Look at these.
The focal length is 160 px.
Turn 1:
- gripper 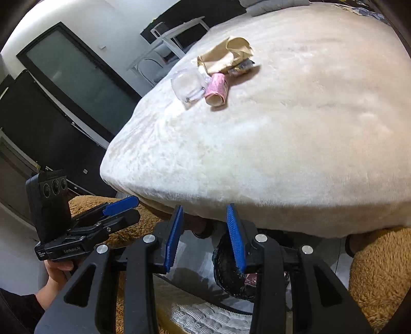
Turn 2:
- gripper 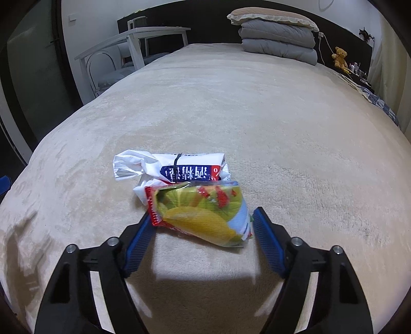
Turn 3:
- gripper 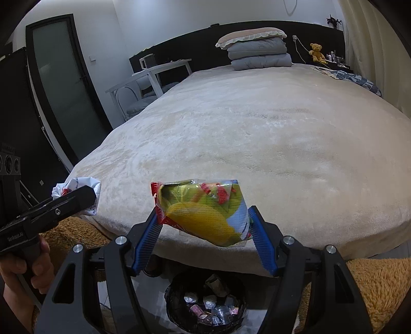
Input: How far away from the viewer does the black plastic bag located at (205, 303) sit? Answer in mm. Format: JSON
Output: {"estimate_mm": 406}
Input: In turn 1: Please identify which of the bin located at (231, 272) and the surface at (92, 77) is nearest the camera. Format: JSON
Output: {"estimate": "bin located at (231, 272)"}
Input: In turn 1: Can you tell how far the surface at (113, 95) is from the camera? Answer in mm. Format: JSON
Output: {"estimate_mm": 1398}
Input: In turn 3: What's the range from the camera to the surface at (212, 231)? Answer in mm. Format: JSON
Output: {"estimate_mm": 86}
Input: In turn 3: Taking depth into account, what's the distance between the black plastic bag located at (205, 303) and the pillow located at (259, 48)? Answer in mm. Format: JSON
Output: {"estimate_mm": 1750}
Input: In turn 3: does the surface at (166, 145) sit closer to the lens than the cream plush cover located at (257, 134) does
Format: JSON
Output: {"estimate": false}
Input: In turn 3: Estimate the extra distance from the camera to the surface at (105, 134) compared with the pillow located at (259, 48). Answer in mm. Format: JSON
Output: {"estimate_mm": 547}
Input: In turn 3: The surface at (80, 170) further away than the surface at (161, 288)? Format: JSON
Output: {"estimate": false}
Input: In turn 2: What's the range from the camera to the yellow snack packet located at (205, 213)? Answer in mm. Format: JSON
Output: {"estimate_mm": 83}
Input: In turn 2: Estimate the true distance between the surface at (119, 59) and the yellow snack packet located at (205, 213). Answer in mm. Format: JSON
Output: {"estimate_mm": 1742}
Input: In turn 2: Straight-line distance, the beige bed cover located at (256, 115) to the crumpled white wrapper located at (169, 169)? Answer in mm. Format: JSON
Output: {"estimate_mm": 163}
